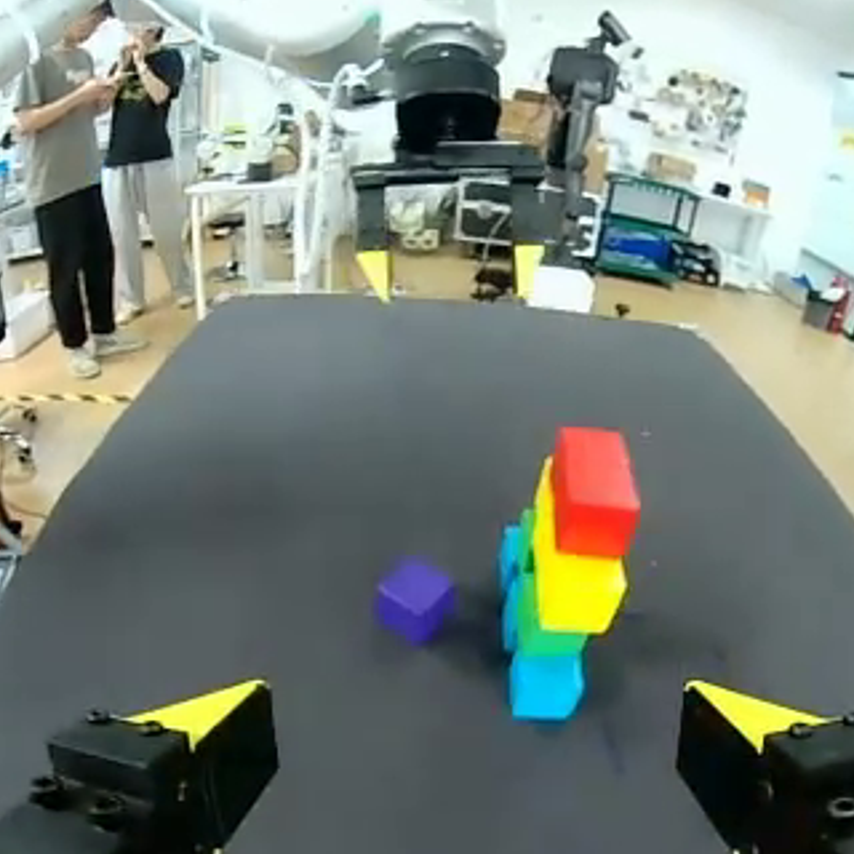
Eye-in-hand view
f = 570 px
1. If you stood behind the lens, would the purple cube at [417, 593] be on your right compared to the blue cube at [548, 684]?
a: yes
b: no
b: no
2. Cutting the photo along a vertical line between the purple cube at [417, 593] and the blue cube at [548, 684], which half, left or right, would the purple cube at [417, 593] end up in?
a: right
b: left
b: left
